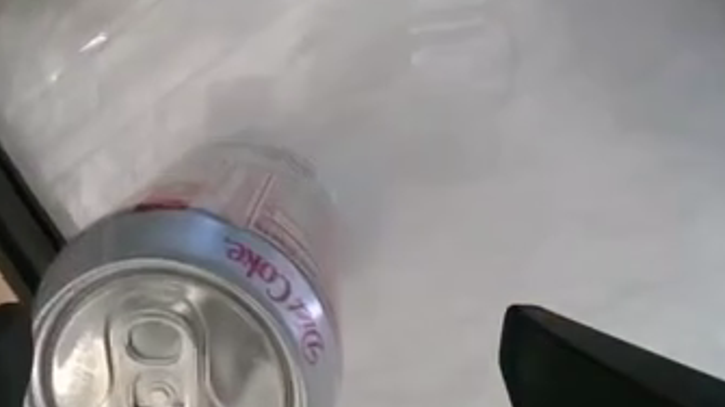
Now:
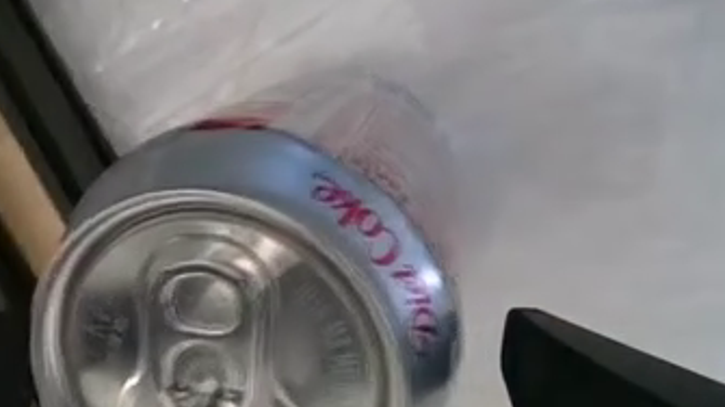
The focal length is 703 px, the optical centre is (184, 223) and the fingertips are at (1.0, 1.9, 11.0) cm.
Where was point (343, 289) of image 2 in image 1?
[254, 321]
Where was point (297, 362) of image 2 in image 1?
[225, 378]
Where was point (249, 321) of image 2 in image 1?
[188, 351]
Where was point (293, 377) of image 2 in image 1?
[223, 390]
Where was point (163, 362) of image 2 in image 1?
[125, 389]
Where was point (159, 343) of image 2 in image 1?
[121, 375]
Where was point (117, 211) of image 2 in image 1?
[82, 280]
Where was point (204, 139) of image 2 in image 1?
[143, 219]
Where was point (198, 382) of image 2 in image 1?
[153, 401]
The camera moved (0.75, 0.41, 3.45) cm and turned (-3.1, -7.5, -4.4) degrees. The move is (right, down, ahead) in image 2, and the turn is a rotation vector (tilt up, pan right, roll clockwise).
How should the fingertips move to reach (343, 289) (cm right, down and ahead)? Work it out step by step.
Same point in image 1: (254, 321)
Lens distortion: small
Without the rotation = (254, 321) rotated by (3.1, 7.5, 4.4) degrees = (341, 293)
Parallax in y = 293 - 289 = 4 px, too small to triangulate
Estimated depth ~ 8.8 cm
Right of the camera = (x - centre x) * depth / focal length = (343 - 184) * 8.8 / 703 = 2.0 cm
Down from the camera = (y - centre y) * depth / focal length = (289 - 223) * 8.8 / 703 = 0.8 cm
Offset = (right, down, depth) - fingertips = (2.0, 0.8, 8.8) - (1.0, 1.9, 11.0) = (1.0, -1.1, -2.2) cm
Between the fingers? maybe
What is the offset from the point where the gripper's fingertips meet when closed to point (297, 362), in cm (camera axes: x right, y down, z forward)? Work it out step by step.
Same point in image 1: (225, 378)
Lens distortion: small
Without the rotation = (225, 378) rotated by (3.1, 7.5, 4.4) degrees = (307, 347)
Parallax in y = 347 - 362 = -15 px
Pixels from centre = 347 - 223 = 124 px
Depth = (focal length * move down - pixels from centre * move ahead) / parallax = (703 * 0.41 - 124 * 3.45) / (-15) = (288.23 - 427.8) / (-15) = -139.57 / (-15) = 9.3 cm
Right of the camera = (x - centre x) * depth / focal length = (297 - 184) * 9.3 / 703 = 1.5 cm
Down from the camera = (y - centre y) * depth / focal length = (362 - 223) * 9.3 / 703 = 1.8 cm
Offset = (right, down, depth) - fingertips = (1.5, 1.8, 9.3) - (1.0, 1.9, 11.0) = (0.5, -0.1, -1.7) cm
Between the fingers? yes
